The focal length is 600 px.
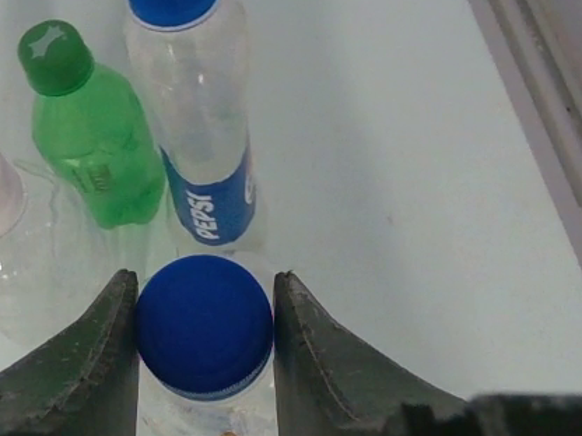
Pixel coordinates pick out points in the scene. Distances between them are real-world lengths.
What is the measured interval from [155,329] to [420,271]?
286 mm

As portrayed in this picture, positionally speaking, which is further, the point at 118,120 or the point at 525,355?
the point at 525,355

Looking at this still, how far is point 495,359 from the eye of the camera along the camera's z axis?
1.204ft

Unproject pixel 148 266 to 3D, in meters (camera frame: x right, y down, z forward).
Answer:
(-0.092, 0.031, 0.380)

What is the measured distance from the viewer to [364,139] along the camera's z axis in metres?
0.424

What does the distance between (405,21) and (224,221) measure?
10.22 inches

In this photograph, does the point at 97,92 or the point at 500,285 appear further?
the point at 500,285

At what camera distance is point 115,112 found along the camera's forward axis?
0.966ft

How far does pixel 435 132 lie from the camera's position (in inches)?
16.86

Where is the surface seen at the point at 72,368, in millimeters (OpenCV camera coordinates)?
(-32, 22, 85)

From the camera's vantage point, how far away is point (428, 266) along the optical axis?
0.389 m

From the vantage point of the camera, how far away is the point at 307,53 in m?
0.453

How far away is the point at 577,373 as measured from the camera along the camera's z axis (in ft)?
1.199

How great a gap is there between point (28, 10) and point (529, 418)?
1.705 ft

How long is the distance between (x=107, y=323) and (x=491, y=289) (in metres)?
0.318

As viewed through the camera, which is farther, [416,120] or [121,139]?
[416,120]

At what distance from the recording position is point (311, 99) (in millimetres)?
437

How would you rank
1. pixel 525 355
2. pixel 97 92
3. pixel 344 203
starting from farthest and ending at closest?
pixel 344 203 > pixel 525 355 > pixel 97 92

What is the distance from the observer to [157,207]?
0.386 meters

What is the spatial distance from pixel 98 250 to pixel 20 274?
170 millimetres

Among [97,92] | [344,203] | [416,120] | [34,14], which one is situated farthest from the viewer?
[34,14]

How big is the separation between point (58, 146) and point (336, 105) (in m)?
0.212

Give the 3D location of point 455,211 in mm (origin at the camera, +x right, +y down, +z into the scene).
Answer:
(103, -4, 404)
